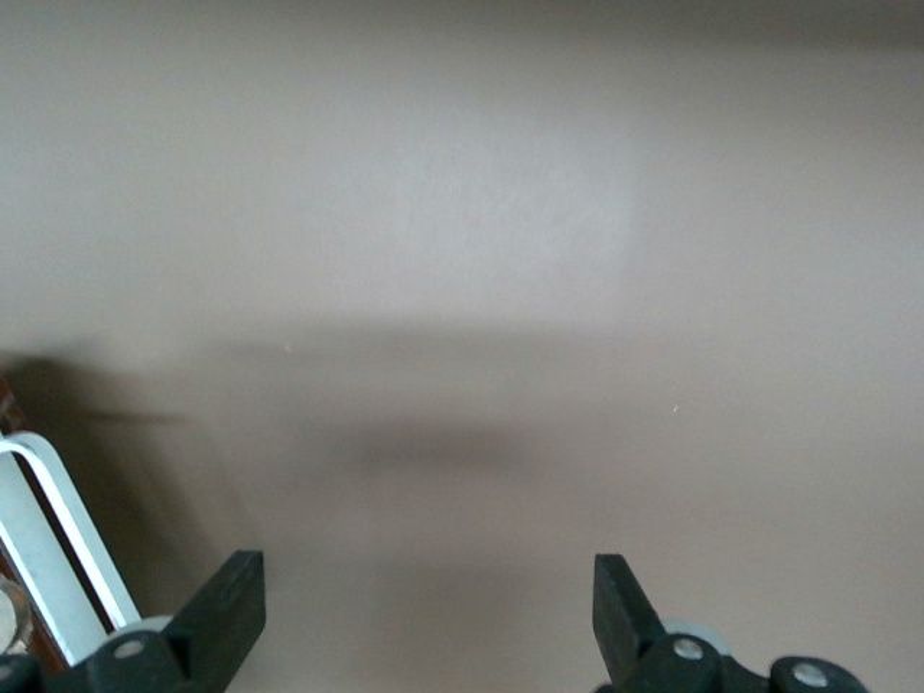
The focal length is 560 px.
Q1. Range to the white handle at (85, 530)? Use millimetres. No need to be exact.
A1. Around 341mm

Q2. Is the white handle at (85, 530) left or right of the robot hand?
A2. Left

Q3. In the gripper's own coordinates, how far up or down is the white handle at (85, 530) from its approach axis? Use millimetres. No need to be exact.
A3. Down: 84mm

